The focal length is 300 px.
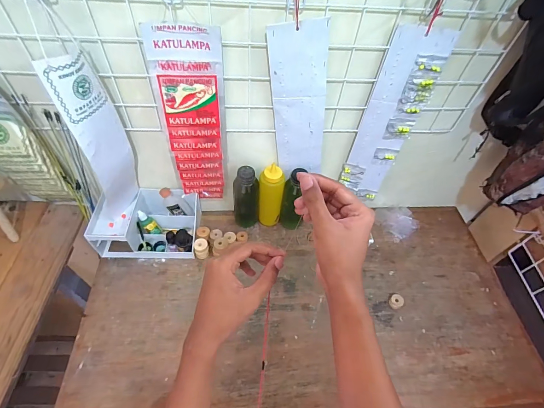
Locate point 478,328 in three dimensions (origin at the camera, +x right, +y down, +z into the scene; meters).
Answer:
(0.471, 0.283, 0.686)

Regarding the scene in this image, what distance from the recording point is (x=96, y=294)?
2.221ft

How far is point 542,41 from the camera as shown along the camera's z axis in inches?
17.83

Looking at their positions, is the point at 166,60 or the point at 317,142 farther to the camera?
the point at 317,142

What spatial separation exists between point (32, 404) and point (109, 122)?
1238 mm

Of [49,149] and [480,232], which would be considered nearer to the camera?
[49,149]

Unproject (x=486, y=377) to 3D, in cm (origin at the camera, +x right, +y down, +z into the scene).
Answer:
(44.1, 35.6, 61.9)

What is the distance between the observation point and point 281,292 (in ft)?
2.329

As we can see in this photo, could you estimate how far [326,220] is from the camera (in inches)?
12.00

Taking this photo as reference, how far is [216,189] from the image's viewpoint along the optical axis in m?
0.752

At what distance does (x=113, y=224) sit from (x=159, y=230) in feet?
0.338

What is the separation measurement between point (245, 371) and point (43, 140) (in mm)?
610

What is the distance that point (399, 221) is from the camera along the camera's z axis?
2.725 ft

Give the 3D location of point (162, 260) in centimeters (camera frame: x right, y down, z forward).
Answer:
(-26.7, 13.9, 73.7)

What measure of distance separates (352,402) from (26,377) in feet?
4.575

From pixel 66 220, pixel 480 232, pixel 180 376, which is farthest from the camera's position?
pixel 480 232

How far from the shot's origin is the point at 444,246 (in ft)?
2.634

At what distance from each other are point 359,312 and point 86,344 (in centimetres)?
59.3

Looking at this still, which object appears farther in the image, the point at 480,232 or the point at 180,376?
the point at 480,232

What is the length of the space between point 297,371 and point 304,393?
0.135 ft

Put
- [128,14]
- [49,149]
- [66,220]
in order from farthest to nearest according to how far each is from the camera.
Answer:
[66,220] → [49,149] → [128,14]

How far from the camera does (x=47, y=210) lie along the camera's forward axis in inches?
28.17

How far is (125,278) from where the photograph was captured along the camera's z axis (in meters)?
0.700
